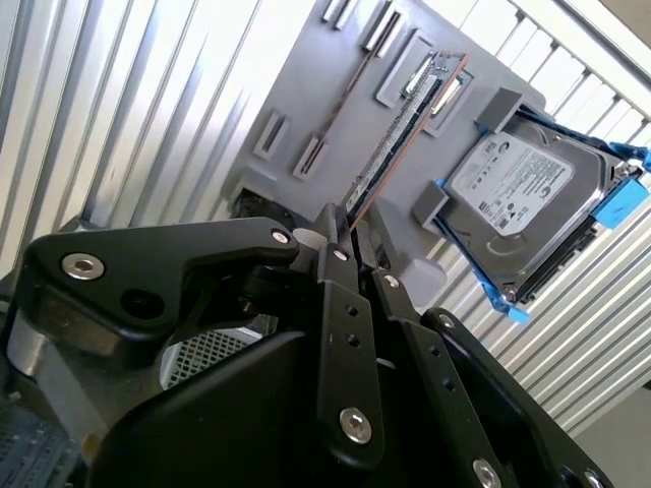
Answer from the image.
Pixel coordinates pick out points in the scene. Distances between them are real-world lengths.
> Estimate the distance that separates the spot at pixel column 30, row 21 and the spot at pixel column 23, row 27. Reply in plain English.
Close to 0.7 cm.
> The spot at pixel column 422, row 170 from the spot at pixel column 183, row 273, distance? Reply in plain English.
Roughly 31.2 cm in a straight line.
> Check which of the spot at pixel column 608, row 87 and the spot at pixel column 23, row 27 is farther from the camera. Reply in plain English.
The spot at pixel column 608, row 87, I'd say.
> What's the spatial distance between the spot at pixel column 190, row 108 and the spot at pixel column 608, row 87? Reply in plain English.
About 35.5 cm apart.
